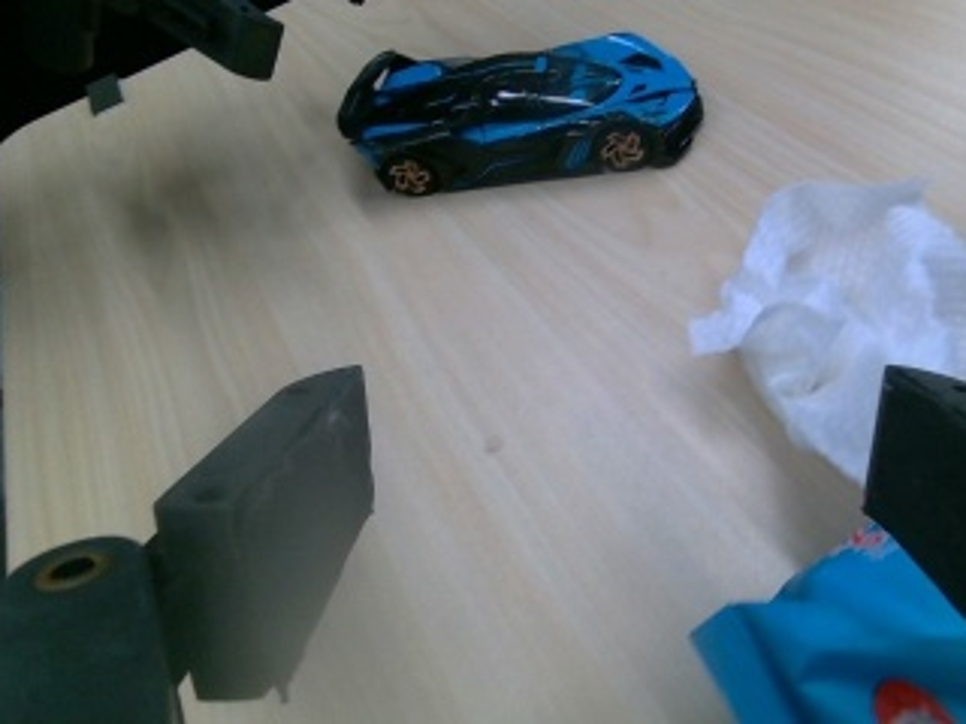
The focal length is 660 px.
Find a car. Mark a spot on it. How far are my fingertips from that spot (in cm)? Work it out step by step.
Where the fingertips would meet: at (613, 399), depth ≈ 11.2 cm
Car: at (526, 116), depth ≈ 26.3 cm
Forward = object depth - fingertip depth = 26.3 - 11.2 = 15.1 cm
Right of the fingertips ≈ -2.3 cm
Down from the fingertips ≈ -10.5 cm
Distance = √(forward² + right² + down²) = √(15.1² + (-2.3)² + (-10.5)²) = 18.5 cm
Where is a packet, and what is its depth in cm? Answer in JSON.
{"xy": [886, 635], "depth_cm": 10.3}
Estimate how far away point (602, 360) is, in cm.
21.4
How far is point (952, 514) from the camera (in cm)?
7.9
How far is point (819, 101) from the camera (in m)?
0.272
